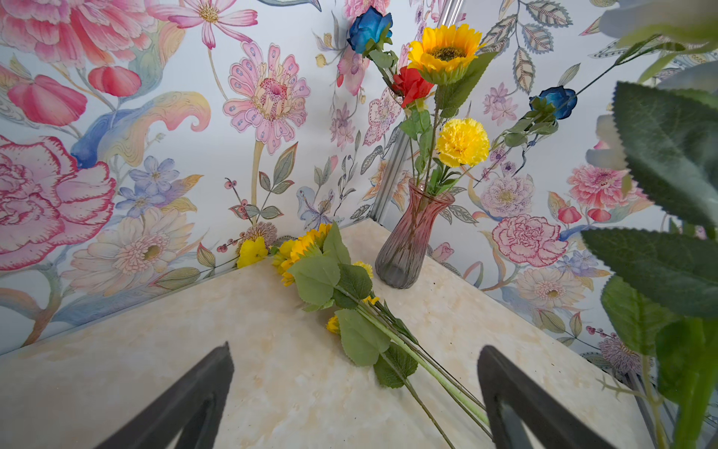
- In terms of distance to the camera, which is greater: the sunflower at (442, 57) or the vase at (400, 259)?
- The vase.
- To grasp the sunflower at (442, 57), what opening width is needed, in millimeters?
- About 70 mm.
